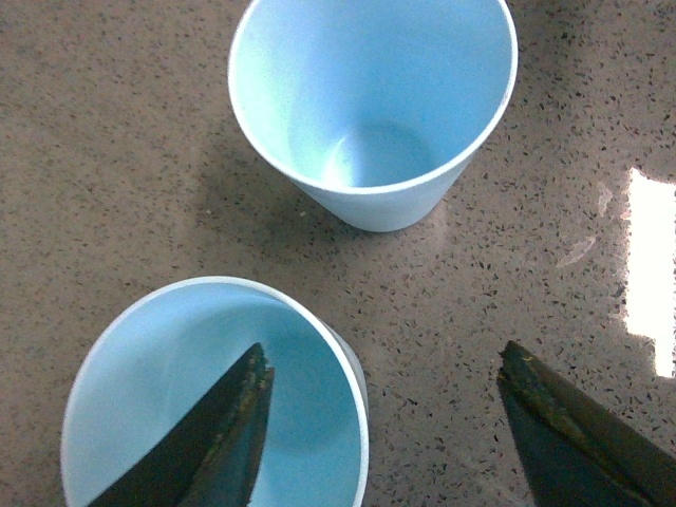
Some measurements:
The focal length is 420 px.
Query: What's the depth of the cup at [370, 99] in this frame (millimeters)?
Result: ~178mm
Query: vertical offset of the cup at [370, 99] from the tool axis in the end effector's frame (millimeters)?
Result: up by 39mm
